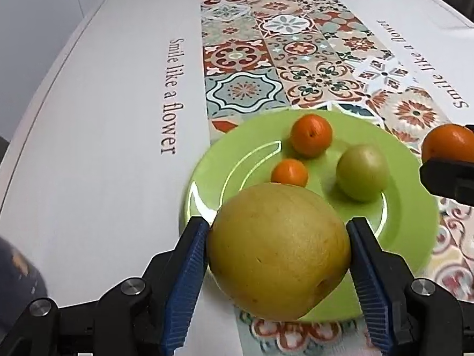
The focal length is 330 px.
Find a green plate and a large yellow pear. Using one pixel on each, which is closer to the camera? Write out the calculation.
Green plate: pixel (227, 173), depth ≈ 30.1 cm
Large yellow pear: pixel (278, 250), depth ≈ 9.5 cm
Compare the depths: 9.5 < 30.1
Closer to the camera: large yellow pear
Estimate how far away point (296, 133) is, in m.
0.307
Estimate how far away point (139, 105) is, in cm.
40.1
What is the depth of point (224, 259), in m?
0.100
